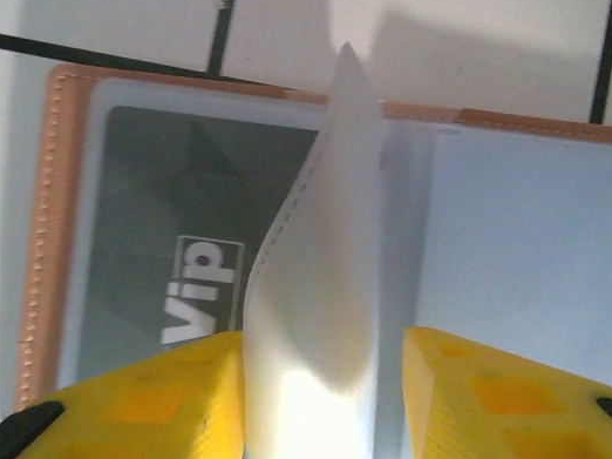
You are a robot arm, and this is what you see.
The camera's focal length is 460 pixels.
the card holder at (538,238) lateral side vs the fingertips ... right
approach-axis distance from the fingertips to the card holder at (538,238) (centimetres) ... 2.6
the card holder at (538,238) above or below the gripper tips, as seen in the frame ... above
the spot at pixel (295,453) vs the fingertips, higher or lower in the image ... lower
